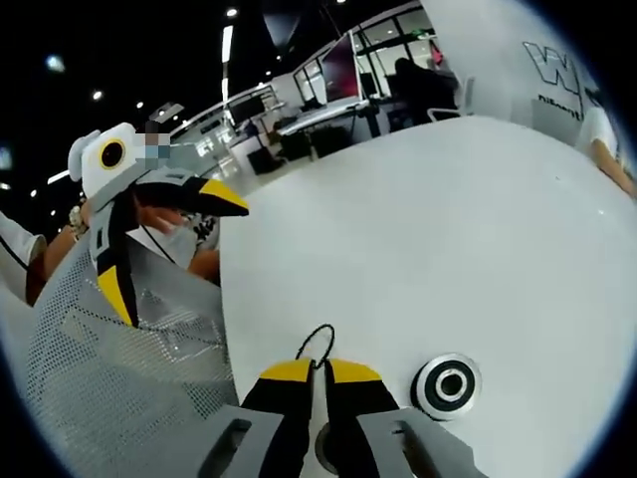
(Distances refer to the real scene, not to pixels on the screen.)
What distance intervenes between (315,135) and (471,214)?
2.46 m

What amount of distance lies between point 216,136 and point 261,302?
5.34m

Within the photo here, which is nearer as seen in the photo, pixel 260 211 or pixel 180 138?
pixel 260 211

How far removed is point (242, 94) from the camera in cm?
377.9

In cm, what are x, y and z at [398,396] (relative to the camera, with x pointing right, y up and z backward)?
(4.9, -9.1, -10.4)

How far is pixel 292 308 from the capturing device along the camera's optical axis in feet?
0.61

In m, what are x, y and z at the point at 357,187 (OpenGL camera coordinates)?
(0.058, 0.102, -0.316)

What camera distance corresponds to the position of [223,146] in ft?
13.73

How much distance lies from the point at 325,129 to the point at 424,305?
2.38m

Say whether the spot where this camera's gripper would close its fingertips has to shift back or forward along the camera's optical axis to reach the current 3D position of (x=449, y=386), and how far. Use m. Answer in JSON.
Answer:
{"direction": "back", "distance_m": 0.043}

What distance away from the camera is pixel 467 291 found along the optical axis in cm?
13.9

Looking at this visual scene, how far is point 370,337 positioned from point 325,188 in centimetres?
26.9

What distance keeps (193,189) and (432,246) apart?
22.1 cm

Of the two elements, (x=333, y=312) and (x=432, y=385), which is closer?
(x=432, y=385)

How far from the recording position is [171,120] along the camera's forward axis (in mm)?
3209

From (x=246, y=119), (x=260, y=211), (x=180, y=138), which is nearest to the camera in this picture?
(x=260, y=211)

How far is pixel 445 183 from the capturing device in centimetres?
25.5

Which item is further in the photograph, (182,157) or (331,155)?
(182,157)

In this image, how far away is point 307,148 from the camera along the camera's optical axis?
2.93 metres

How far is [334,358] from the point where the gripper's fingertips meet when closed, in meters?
0.02

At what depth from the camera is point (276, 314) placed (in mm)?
185

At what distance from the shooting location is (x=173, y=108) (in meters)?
2.79

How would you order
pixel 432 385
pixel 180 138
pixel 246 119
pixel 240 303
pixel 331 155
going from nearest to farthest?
1. pixel 432 385
2. pixel 240 303
3. pixel 331 155
4. pixel 246 119
5. pixel 180 138

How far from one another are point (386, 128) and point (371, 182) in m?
1.76

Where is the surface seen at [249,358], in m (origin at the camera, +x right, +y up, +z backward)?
(-0.061, -0.090, -0.157)

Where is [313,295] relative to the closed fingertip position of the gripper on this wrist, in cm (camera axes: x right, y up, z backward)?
(-1.1, 2.3, -6.3)

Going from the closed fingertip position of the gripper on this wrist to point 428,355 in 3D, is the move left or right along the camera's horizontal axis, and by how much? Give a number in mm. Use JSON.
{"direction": "right", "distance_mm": 69}
